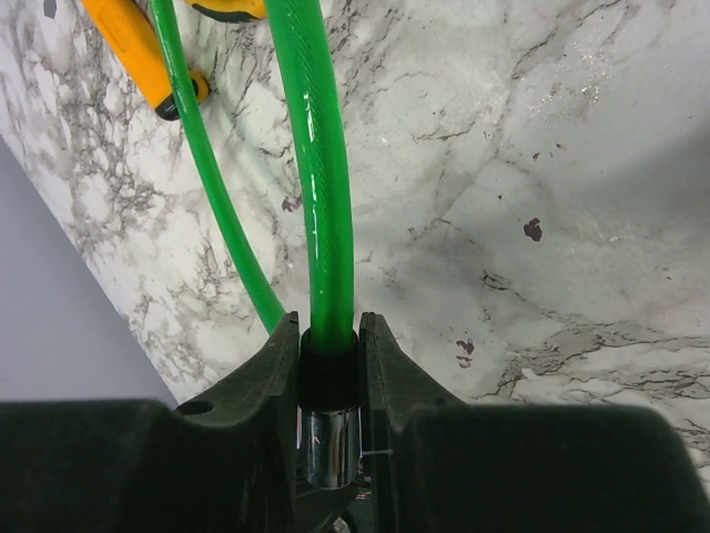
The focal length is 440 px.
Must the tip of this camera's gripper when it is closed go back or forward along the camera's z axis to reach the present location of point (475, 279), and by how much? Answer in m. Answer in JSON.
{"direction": "forward", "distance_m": 0.057}

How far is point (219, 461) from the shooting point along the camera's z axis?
0.05 m

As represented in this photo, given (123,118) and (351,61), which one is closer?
(351,61)

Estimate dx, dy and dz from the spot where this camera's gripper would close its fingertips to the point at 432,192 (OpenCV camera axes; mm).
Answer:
(40, -55, 50)

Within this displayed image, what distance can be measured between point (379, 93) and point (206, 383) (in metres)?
0.46

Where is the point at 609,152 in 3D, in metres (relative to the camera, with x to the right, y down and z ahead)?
(0.085, -0.040, 0.146)

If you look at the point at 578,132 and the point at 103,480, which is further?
the point at 578,132

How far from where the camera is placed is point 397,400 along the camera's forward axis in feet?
0.26

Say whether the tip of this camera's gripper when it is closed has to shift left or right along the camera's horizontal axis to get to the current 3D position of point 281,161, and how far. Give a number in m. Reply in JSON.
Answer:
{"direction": "left", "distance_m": 0.040}

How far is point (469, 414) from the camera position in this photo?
0.04 m

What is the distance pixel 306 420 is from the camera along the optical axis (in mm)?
134

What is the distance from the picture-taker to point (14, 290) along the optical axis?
634 mm

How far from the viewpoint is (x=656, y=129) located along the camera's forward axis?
13.5 cm

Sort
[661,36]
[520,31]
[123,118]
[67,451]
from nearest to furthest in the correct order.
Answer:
[67,451]
[661,36]
[520,31]
[123,118]

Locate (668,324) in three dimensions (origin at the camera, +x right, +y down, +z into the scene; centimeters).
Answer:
(11.5, 2.0, 15.9)

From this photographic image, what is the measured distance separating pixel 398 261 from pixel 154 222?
11.24 inches

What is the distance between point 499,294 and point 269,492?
149 millimetres

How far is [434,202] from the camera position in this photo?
201mm

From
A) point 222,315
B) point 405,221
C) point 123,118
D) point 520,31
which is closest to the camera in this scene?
point 520,31

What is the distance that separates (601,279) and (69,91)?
18.46 inches

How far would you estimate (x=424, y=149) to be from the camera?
0.19 metres

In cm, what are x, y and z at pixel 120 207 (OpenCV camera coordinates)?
(-25.1, -6.6, 45.5)

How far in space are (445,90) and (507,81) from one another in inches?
1.00

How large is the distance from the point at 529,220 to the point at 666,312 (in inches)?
2.32

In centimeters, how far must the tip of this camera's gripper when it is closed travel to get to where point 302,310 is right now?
17.2

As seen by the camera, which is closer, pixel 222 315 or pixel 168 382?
pixel 222 315

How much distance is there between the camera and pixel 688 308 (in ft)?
0.50
